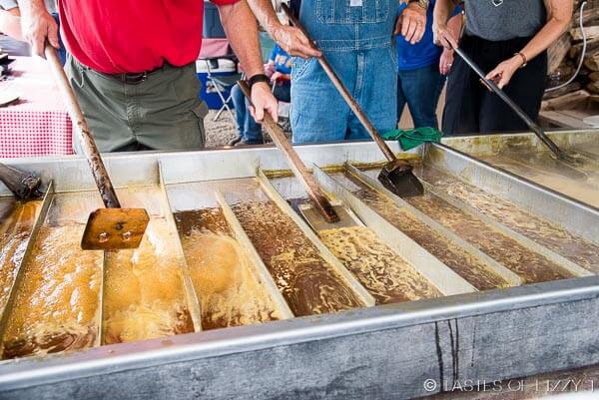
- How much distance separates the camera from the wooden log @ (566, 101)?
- 390 cm
